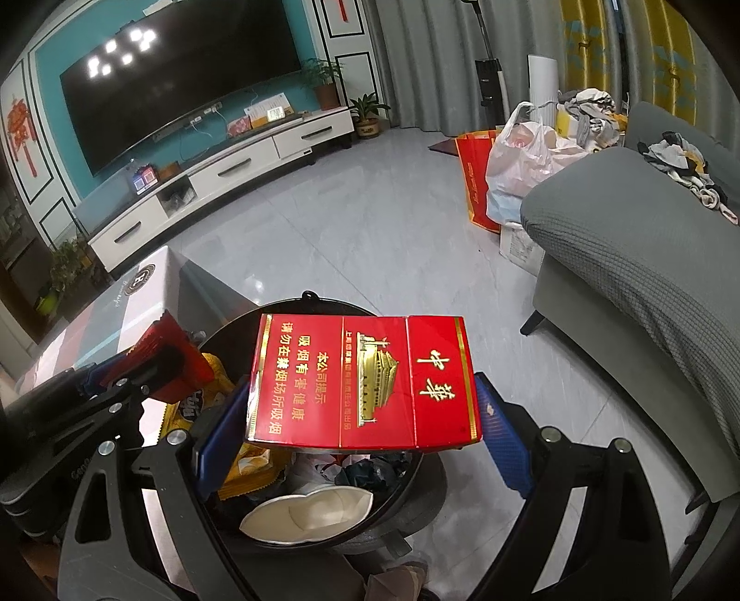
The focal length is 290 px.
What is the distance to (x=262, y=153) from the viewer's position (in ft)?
5.29

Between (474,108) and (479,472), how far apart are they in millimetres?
2049

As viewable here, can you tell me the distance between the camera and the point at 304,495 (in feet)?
0.49

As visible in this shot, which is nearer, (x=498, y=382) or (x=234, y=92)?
(x=498, y=382)

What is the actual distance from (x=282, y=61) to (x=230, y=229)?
133.3 cm

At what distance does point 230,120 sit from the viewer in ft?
5.12

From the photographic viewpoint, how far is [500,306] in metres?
0.74

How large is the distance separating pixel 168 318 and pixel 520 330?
0.75 metres

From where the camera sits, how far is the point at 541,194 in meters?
0.43

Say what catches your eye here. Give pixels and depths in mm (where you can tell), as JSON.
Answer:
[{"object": "red cigarette carton", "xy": [366, 384], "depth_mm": 104}, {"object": "wrapper", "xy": [194, 371], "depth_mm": 149}, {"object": "bin", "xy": [398, 481]}, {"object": "crushed white paper cup", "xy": [305, 513]}]

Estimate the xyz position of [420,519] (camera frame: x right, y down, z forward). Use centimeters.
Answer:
(6.2, 25.2, 25.1)

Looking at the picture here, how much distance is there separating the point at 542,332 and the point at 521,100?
144.0cm

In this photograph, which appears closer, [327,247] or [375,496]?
[375,496]

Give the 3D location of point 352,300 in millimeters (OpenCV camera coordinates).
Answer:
(-43, 0, 860)

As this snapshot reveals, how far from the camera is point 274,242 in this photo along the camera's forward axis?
1202 mm

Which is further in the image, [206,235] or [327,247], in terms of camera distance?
[206,235]

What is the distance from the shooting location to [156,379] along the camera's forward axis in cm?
11.7

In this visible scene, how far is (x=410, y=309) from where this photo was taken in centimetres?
79.7
